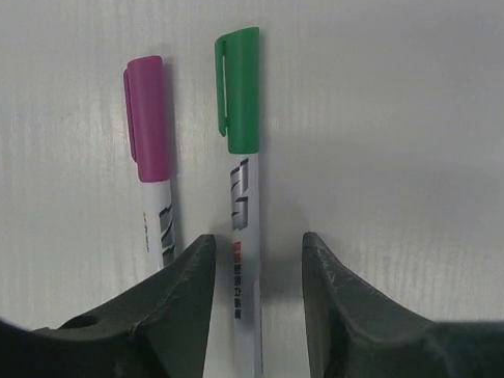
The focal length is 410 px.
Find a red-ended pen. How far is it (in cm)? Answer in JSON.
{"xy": [143, 76], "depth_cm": 13.1}
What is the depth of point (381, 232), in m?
0.15
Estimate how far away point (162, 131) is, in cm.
13.7
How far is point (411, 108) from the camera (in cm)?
14.3
